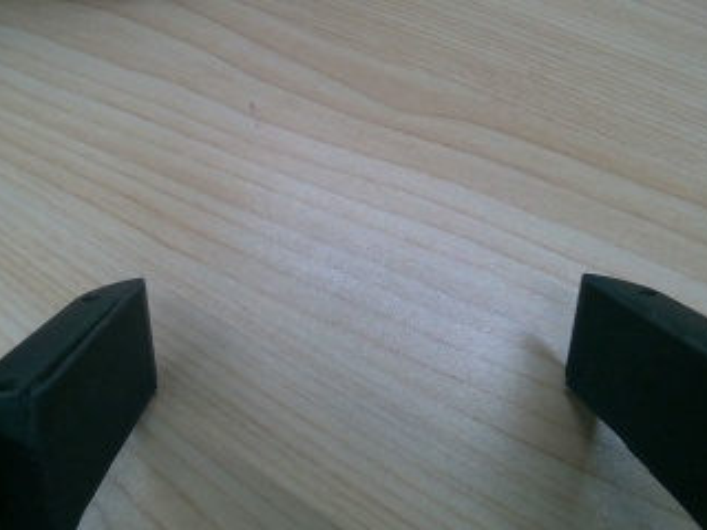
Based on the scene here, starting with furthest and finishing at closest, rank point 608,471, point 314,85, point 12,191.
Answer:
point 314,85 > point 12,191 > point 608,471

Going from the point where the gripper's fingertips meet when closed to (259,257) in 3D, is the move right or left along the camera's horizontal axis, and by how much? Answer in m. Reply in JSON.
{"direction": "left", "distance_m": 0.023}

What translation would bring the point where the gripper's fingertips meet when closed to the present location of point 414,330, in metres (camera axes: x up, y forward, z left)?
(-0.008, -0.008, -0.012)

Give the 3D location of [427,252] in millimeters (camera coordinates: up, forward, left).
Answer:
(3, 114, -17)

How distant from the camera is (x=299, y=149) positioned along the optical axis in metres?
0.127

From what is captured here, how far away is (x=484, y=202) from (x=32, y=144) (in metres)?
0.121

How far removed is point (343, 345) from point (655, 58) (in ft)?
0.435

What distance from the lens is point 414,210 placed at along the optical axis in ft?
0.393

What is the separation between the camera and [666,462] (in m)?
0.069

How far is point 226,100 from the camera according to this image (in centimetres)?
13.4

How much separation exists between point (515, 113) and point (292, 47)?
0.069m

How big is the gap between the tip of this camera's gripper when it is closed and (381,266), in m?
0.008

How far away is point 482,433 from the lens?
0.095 metres

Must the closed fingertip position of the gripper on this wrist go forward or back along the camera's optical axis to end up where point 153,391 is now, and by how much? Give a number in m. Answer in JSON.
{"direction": "back", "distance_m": 0.020}

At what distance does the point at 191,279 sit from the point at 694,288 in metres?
0.114

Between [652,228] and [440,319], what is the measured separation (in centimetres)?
5.9

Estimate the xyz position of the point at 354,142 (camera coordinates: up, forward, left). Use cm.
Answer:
(3.3, 12.9, 0.0)

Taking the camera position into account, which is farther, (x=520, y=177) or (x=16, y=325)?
(x=520, y=177)

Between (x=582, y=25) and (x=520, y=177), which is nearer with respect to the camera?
(x=520, y=177)

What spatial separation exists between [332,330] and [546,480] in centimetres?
5.0

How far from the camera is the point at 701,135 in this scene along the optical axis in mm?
137

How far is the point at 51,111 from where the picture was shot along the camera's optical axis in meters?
0.129

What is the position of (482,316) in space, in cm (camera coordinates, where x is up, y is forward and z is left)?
(-1.1, 10.7, -2.8)

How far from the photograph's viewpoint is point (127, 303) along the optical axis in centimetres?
7.3

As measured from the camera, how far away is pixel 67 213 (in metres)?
0.114

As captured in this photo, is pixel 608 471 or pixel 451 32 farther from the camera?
pixel 451 32

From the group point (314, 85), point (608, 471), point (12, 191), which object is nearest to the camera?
point (608, 471)
